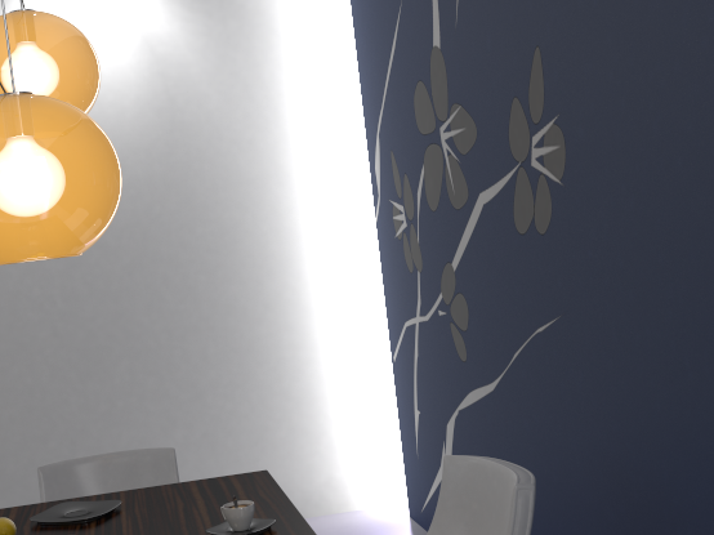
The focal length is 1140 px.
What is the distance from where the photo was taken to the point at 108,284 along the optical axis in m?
5.90

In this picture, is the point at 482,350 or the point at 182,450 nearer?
the point at 482,350

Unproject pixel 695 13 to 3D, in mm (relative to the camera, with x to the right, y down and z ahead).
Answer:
(766, -577, 2688)

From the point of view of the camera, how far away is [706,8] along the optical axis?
8.65 ft

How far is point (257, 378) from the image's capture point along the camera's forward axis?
6.08m

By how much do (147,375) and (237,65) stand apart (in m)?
1.71

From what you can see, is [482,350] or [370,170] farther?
[370,170]

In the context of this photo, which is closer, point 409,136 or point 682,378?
point 682,378

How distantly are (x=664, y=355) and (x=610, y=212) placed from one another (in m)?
0.44

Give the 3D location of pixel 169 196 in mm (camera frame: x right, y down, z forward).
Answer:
(-987, -374, 5966)

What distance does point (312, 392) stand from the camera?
20.2 ft

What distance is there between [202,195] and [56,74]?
10.7 feet

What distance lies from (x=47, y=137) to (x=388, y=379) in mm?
4422

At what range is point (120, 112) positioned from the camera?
591 cm

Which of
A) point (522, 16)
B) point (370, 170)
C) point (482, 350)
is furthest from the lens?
point (370, 170)

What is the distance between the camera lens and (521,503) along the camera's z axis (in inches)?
119

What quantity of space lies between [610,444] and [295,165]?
3086 mm

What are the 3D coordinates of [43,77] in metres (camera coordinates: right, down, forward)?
(-0.76, -0.46, 2.72)

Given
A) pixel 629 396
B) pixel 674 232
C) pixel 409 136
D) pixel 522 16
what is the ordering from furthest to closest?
pixel 409 136 → pixel 522 16 → pixel 629 396 → pixel 674 232

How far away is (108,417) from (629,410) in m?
3.37

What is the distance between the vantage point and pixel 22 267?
5806mm

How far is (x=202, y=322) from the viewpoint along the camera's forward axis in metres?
6.01

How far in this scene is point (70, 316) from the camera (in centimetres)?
586
